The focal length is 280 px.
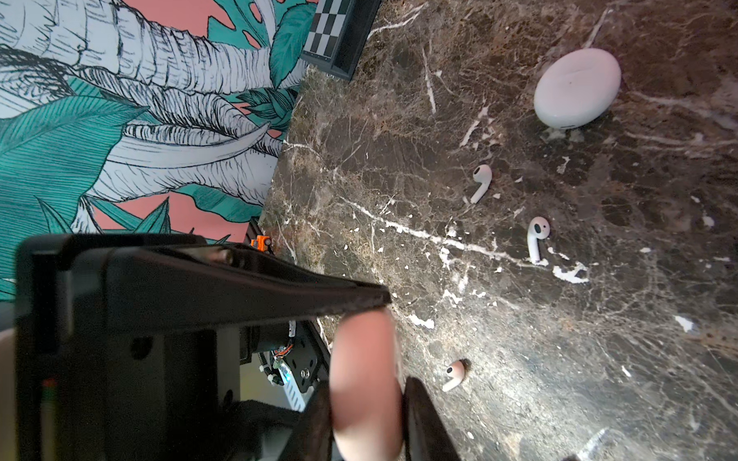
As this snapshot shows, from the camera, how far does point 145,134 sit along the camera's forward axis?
498 millimetres

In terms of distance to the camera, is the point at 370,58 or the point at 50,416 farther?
the point at 370,58

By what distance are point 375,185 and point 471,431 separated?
0.262 metres

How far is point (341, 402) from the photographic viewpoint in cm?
7.7

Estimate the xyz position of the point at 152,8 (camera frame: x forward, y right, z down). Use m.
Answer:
(0.437, -0.342, -0.329)

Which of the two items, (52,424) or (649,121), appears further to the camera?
(649,121)

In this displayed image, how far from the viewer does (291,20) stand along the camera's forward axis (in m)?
0.549

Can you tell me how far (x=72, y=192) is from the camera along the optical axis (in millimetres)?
477

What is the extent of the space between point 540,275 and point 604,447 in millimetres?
105

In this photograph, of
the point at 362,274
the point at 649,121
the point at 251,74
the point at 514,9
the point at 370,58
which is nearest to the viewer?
the point at 649,121

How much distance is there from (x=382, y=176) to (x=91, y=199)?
1.782 ft

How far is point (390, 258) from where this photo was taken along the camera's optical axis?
32.4cm

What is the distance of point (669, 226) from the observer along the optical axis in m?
0.165

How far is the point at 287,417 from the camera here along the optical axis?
125 millimetres

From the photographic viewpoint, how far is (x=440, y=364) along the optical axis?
261 mm

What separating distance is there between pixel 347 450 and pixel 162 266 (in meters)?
0.071

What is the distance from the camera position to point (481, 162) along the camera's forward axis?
25.6cm

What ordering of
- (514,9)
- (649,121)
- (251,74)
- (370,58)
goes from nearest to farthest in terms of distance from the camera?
(649,121)
(514,9)
(370,58)
(251,74)

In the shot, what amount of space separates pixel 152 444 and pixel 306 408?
0.180 feet

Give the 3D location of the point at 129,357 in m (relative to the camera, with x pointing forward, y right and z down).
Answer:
(0.078, -0.070, 0.035)

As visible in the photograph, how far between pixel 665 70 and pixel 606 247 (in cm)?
10.8

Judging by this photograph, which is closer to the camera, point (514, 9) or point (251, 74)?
point (514, 9)

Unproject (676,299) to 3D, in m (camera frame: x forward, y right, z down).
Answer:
(0.159, 0.177, 0.037)
